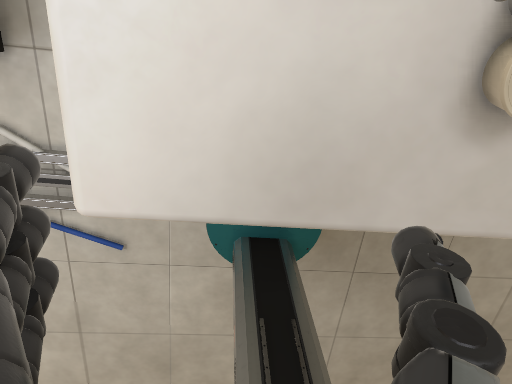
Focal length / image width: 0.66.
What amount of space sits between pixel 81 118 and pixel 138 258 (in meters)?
1.206

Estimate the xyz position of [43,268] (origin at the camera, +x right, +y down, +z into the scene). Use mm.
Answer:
(-80, 29, 129)

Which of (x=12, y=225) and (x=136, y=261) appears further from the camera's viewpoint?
(x=136, y=261)

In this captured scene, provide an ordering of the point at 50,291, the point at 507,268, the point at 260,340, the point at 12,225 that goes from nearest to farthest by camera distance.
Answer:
the point at 12,225 < the point at 50,291 < the point at 260,340 < the point at 507,268

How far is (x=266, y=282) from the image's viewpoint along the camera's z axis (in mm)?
1052

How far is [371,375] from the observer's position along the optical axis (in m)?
2.062

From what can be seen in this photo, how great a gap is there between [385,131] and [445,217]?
8.17 inches

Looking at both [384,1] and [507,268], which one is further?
[507,268]

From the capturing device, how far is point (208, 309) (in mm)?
1742

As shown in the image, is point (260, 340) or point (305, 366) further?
point (260, 340)

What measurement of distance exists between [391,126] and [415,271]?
45.4 centimetres

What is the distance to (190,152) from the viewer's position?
51.6 cm

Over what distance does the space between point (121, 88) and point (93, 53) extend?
0.053 metres

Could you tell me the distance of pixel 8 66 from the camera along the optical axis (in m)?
1.191

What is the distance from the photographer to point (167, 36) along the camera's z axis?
1.462 feet

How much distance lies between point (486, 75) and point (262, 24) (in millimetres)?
327

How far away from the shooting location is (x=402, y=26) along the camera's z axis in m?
0.460

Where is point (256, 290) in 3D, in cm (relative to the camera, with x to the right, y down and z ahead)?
(0.1, 29.3, 101.5)

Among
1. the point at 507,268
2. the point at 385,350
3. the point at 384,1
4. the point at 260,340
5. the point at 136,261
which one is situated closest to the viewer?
the point at 384,1

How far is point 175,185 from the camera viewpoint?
53.8cm

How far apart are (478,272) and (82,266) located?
196.0 centimetres

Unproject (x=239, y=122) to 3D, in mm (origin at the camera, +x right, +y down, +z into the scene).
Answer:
(-24, -102, 501)

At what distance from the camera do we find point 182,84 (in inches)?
18.61
